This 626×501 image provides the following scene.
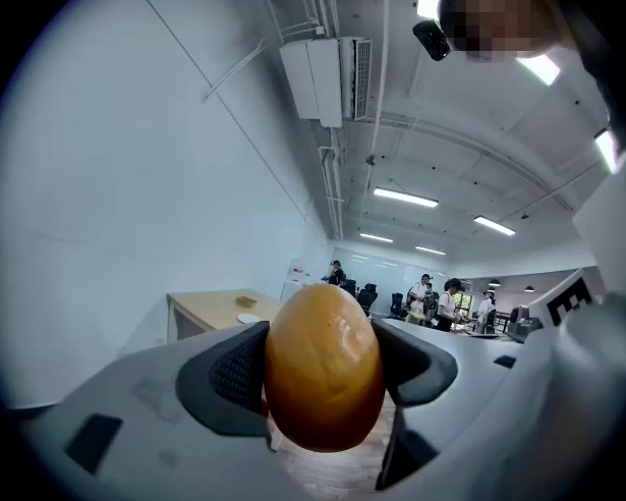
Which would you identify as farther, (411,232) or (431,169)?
(411,232)

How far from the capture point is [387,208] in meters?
4.303

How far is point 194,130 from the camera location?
0.648 metres

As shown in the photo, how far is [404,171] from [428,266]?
3.681 metres

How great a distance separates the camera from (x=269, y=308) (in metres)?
1.248

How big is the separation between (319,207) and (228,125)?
2934 mm

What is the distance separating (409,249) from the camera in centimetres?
486.7

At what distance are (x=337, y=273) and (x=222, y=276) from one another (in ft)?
9.868

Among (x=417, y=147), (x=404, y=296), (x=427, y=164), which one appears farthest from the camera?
(x=404, y=296)

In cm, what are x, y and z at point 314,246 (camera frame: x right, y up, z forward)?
(2.7, 9.6, 412.5)

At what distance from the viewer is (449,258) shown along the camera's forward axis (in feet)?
14.530

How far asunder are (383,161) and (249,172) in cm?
256.1

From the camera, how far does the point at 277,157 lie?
1.550 meters

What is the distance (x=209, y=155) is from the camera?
0.816 metres

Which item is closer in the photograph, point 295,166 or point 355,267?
point 295,166

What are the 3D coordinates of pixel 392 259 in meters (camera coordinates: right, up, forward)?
(2.743, -0.308, 4.945)

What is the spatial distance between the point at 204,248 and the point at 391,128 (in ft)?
8.519

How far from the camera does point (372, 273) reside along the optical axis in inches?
197.53

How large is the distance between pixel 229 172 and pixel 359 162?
2.631m

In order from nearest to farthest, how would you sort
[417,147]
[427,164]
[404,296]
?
[417,147], [427,164], [404,296]

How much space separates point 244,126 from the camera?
38.75 inches

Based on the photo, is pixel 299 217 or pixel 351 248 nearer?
pixel 299 217

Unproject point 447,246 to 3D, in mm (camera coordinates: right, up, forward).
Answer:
(4867, 110, 4494)
